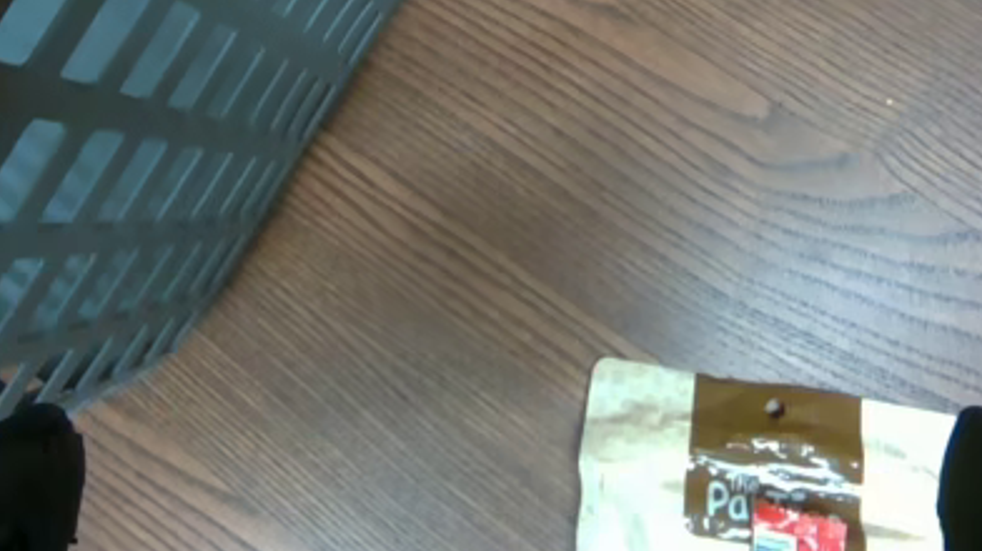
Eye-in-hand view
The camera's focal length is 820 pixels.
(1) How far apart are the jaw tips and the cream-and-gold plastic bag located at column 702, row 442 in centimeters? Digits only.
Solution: 26.9
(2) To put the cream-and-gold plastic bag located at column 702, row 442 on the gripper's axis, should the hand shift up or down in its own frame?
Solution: down
